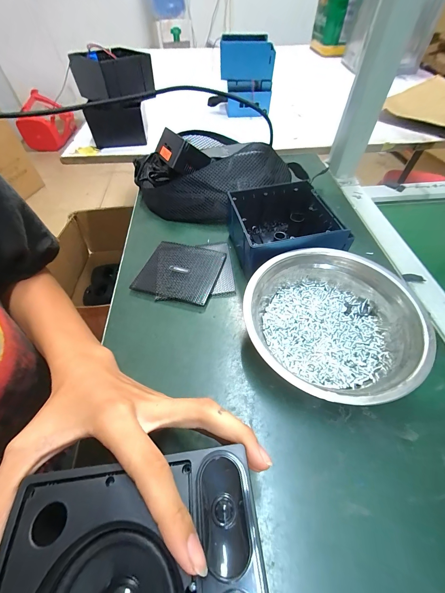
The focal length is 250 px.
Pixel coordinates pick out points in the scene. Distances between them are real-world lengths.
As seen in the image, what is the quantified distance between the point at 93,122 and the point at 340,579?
2.526 ft

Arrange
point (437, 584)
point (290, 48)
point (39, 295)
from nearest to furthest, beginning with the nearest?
point (437, 584) < point (39, 295) < point (290, 48)

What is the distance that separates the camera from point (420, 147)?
589 mm

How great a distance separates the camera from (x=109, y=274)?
1.025 meters

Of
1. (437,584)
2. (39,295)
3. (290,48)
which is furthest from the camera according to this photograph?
(290,48)

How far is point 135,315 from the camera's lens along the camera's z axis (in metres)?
0.324

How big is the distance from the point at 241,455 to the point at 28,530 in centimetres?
12.3

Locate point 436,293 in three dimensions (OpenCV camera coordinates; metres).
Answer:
(0.277, -0.004, 0.320)

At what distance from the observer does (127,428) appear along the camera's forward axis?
0.509 ft

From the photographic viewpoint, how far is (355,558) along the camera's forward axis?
0.180 meters

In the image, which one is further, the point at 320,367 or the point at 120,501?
the point at 320,367

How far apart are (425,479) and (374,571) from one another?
3.25 inches

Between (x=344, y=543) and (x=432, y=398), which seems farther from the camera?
(x=432, y=398)

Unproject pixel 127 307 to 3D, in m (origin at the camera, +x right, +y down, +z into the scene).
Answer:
(-0.127, 0.014, 0.331)

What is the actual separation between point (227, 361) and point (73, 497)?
0.167 m

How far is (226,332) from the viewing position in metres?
0.299

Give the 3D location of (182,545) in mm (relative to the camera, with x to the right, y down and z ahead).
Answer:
(-20, 123, 122)

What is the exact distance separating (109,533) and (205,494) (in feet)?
0.188

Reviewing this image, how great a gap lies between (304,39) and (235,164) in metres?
1.692

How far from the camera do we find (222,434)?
0.164 meters

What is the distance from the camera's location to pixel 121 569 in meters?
0.139

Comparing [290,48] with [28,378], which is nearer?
[28,378]

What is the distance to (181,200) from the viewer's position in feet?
1.361
